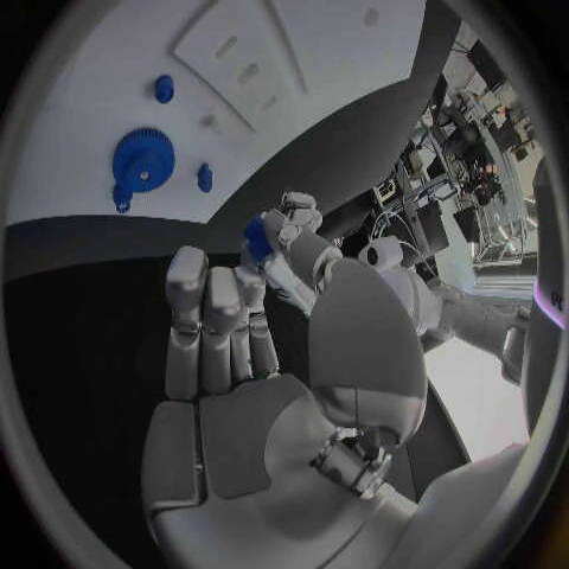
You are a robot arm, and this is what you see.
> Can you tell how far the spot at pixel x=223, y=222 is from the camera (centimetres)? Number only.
32.1
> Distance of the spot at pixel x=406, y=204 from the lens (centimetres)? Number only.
88.9
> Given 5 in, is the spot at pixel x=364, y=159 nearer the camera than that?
No
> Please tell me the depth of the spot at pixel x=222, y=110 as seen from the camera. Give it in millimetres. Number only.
111
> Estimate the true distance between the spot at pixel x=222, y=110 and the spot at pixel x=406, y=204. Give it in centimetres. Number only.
128.9
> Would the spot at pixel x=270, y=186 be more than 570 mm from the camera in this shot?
No
